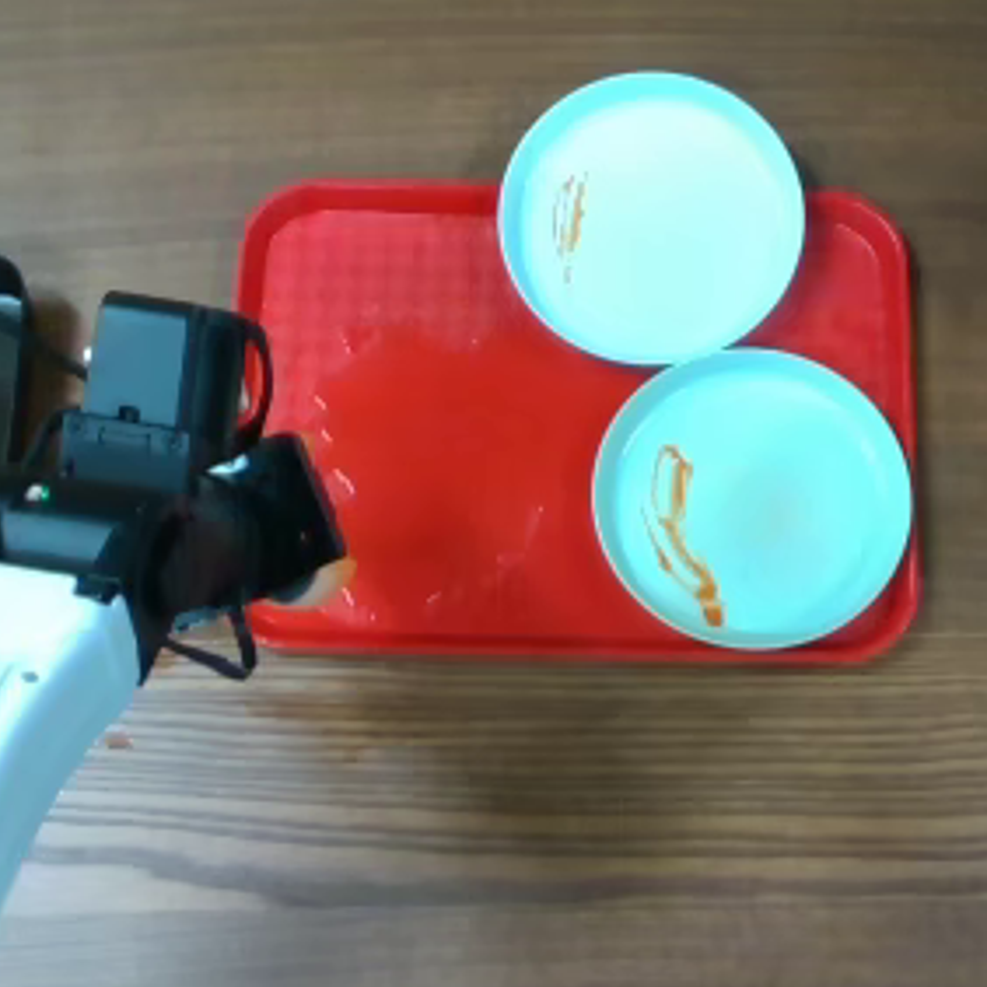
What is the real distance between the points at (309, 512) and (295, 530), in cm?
1.0
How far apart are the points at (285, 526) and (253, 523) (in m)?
0.033
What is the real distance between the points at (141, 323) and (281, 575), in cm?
16.1
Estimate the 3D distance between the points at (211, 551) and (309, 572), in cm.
12.0
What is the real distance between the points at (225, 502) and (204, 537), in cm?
8.1
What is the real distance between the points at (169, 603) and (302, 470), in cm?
16.9
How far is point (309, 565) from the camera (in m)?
0.733
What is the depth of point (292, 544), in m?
0.734
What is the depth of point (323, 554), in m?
0.732
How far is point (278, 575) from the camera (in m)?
0.736
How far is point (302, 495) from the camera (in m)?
0.733
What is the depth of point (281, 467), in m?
0.734
